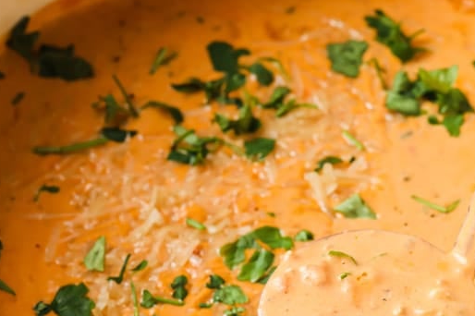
Looking at this photo, what's the depth of the parsley garnish at <47, 55> in mm? Seen from the camera, the parsley garnish at <47, 55> lies at a depth of 734 millimetres.
How far into the scene is the spot at <42, 88>, counting from the camera in mm? The distance from the camera to the spot at <42, 88> is 725 millimetres.
From the viewpoint of this shot, is the spot at <96, 307> under 300 millimetres away? Return a boolean. false
